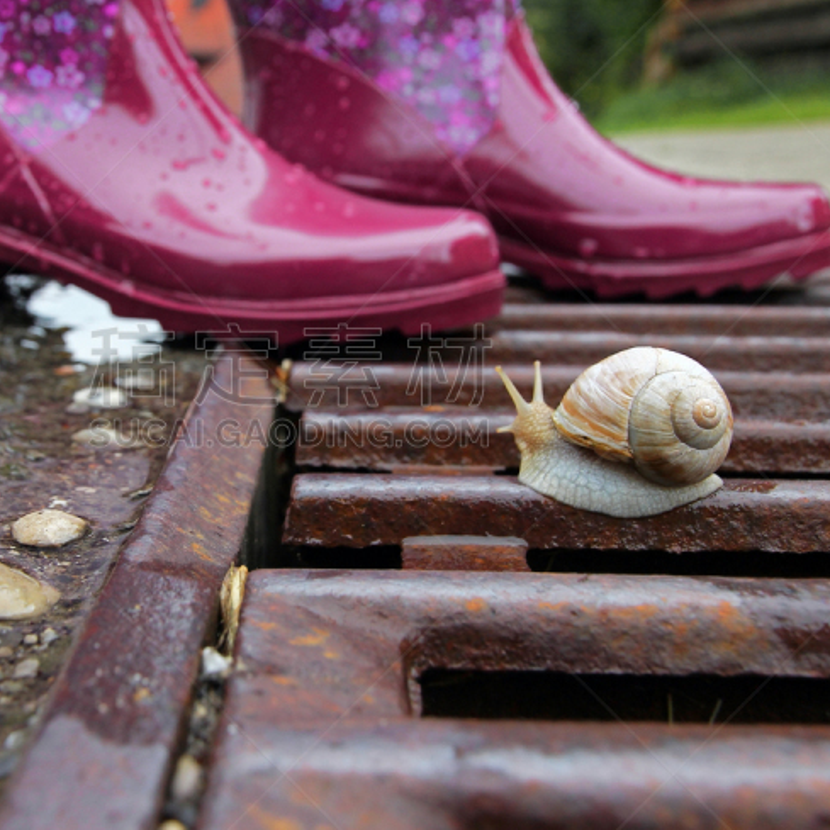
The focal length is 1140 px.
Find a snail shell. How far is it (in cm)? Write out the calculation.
Location: (650, 415)
Edges: (567, 392), (730, 437)
Size in the image = sqrt((730 - 567)**2 + (437 - 392)**2) = 169 px
True size ~ 4.2 cm
Depth = focal length * true size / size in the image = 1140 * 4.2 / 169 = 28.3 cm
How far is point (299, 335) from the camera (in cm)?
38.1
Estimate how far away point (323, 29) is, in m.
0.469
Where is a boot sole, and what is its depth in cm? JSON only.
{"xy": [177, 313], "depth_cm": 38.7}
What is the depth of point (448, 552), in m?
0.265
